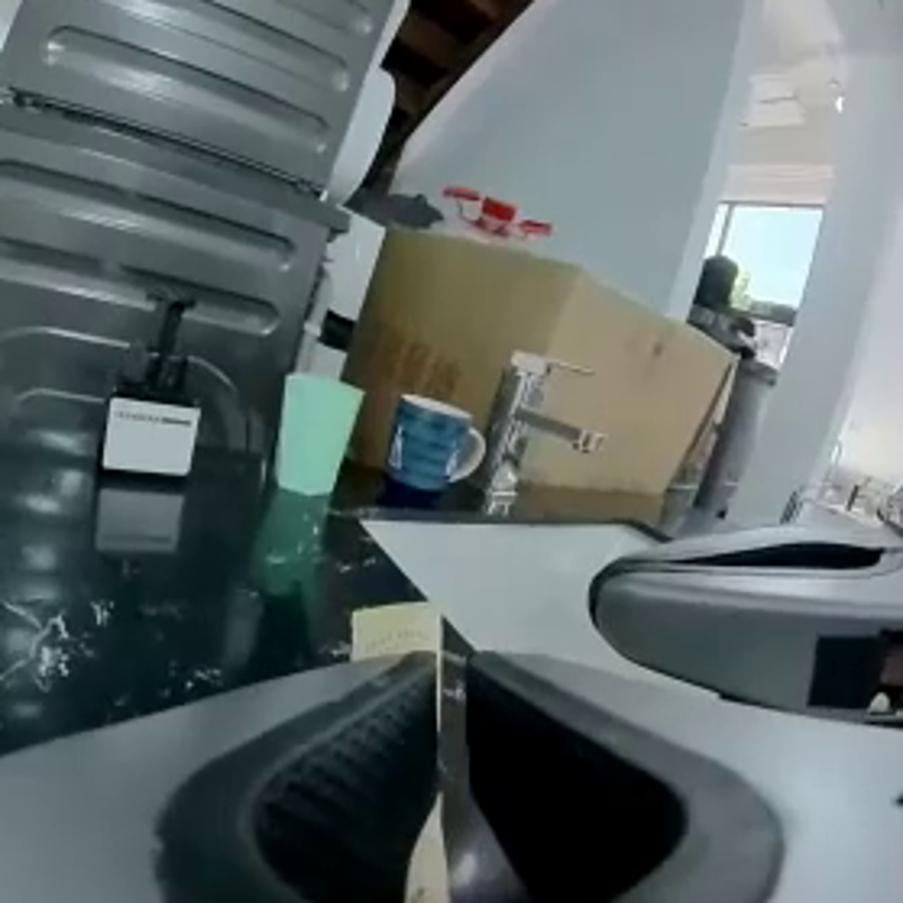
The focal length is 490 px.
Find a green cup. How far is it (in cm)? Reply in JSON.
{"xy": [322, 406], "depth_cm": 39.2}
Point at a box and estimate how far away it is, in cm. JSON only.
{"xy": [451, 309], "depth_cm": 75.7}
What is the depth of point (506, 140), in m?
1.608
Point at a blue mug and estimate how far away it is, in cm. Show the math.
Location: (438, 448)
Edge pixels: (430, 488), (444, 402)
Size in pixels = sqrt((444 - 430)^2 + (488 - 402)^2) = 87 px
Real size: about 8.4 cm
Depth = focal length * real size / size in pixels = 490 * 8.4 / 87 = 47.3 cm
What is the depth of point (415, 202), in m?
1.356
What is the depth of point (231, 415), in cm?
67.1
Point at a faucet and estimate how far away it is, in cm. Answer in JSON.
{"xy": [516, 412], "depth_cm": 54.7}
